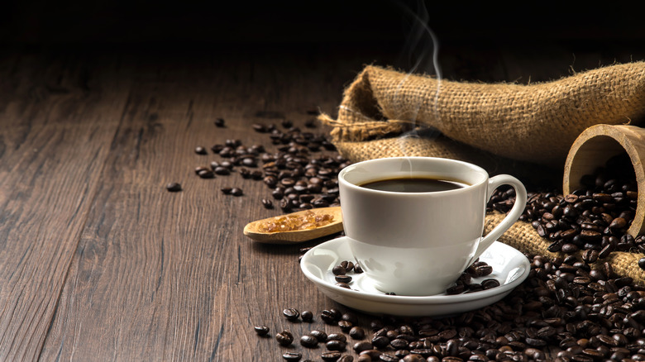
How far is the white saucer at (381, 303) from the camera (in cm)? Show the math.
Endpoints: (299, 268), (529, 274)
True size ≈ 14.6 cm
Apparent size = √((529 − 299)² + (274 − 268)²) = 230 px
Focal length ≈ 2110 px
Distance = focal length × true size ÷ apparent size = 2110 × 14.6 ÷ 230 = 133.9 cm
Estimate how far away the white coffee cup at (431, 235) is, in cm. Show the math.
Endpoints: (340, 206), (525, 206)
True size ≈ 11.7 cm
Apparent size = 525 − 340 = 185 px
Distance = focal length × true size ÷ apparent size = 2110 × 11.7 ÷ 185 = 133.4 cm
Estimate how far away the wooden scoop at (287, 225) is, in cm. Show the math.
Endpoints: (246, 236), (342, 216)
True size ≈ 6.8 cm
Apparent size = √((342 − 246)² + (236 − 216)²) = 98 px
Distance = focal length × true size ÷ apparent size = 2110 × 6.8 ÷ 98 = 146.4 cm
